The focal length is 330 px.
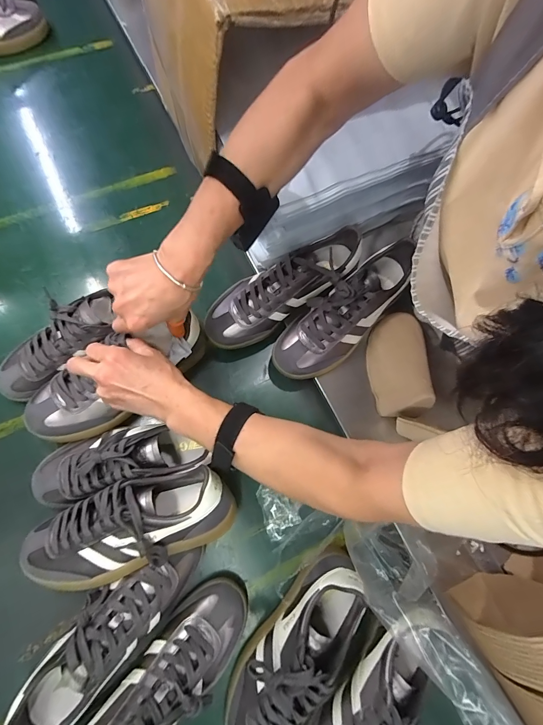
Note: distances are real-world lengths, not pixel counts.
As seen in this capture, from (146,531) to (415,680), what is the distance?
36.9cm

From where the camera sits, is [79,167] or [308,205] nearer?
[308,205]

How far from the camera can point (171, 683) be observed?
1.220 feet

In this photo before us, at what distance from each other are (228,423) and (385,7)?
0.33m

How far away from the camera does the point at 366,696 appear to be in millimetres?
377

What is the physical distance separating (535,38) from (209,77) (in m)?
0.32

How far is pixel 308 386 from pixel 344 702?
390 millimetres

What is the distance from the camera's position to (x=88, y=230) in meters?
0.58

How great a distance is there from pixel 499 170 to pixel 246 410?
274 mm

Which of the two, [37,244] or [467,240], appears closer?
[467,240]

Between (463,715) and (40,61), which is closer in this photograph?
(463,715)

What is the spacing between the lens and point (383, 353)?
1.641 ft

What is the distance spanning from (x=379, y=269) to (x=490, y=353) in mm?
372

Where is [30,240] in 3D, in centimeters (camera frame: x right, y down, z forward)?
(-40.6, -20.4, 57.0)

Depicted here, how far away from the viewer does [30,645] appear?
1.381 feet

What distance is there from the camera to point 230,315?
1.581 ft

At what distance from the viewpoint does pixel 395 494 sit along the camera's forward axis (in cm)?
24.3

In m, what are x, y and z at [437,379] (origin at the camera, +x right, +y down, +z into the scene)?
(0.281, 0.029, 0.557)

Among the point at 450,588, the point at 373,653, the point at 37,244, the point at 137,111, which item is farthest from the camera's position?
the point at 137,111

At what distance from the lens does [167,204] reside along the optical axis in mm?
607

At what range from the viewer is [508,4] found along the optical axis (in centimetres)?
17.1

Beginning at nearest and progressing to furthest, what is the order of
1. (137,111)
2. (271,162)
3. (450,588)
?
(271,162), (450,588), (137,111)

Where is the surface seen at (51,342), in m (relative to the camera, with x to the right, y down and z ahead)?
(-0.295, -0.026, 0.453)
